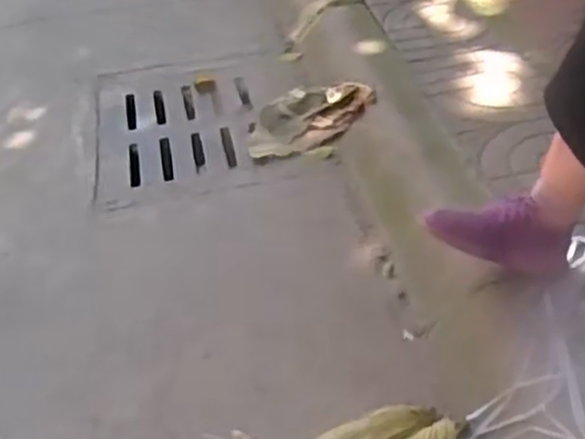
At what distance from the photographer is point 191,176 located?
1537mm

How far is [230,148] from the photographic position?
158.8 centimetres

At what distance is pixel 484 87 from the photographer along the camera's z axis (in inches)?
59.35

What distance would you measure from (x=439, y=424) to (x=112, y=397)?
452mm

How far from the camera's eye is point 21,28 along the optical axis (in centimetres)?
214.4

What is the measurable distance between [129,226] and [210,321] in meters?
0.281

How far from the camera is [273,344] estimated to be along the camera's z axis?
120.8 cm

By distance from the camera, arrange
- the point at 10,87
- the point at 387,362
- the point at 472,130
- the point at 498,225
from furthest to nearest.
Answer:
the point at 10,87 → the point at 472,130 → the point at 387,362 → the point at 498,225

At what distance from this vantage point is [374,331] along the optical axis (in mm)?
1195

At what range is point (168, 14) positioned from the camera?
2.130 m

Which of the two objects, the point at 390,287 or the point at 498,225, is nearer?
the point at 498,225

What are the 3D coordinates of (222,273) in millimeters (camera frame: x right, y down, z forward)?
(-118, 91, 1340)

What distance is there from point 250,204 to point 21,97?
71.7 centimetres

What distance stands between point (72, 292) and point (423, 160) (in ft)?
2.075

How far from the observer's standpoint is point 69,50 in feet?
6.682

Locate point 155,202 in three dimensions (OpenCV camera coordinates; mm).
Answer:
(-254, -32, 1481)

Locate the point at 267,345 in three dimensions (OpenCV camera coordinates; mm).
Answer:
(-38, 193, 1209)

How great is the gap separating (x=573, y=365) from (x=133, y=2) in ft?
5.509

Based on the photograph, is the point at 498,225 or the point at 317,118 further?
the point at 317,118

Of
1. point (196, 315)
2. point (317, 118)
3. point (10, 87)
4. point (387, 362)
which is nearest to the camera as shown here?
point (387, 362)

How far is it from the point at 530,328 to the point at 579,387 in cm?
12.1

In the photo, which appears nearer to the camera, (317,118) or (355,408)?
(355,408)

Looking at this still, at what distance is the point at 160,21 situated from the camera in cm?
211.6
